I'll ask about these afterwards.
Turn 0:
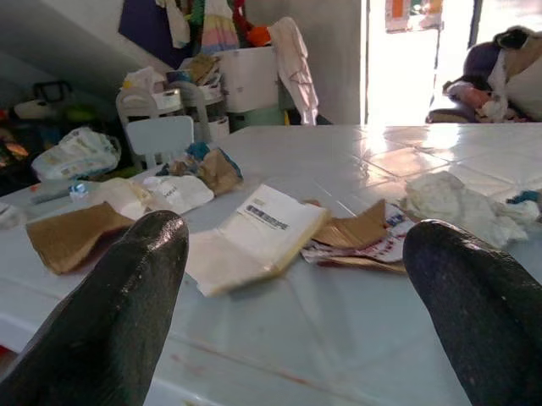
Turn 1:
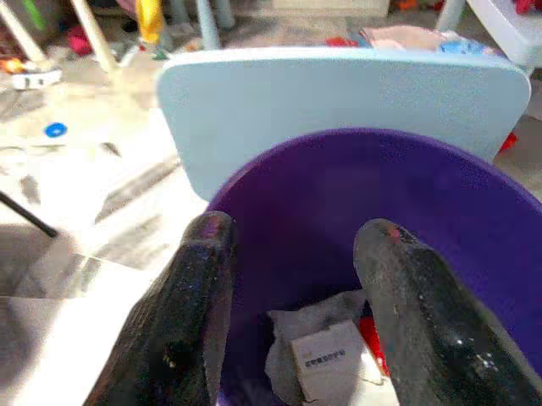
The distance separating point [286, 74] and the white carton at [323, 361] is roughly 36.7cm.
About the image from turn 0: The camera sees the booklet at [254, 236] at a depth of 34.9cm.
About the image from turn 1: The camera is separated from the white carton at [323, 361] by 46.0cm.
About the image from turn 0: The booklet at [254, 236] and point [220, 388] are 16.4cm apart.
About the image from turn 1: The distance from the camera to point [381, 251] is 8.5cm.
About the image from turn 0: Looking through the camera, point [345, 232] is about 32.9cm away.
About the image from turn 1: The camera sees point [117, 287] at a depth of 88.4cm.
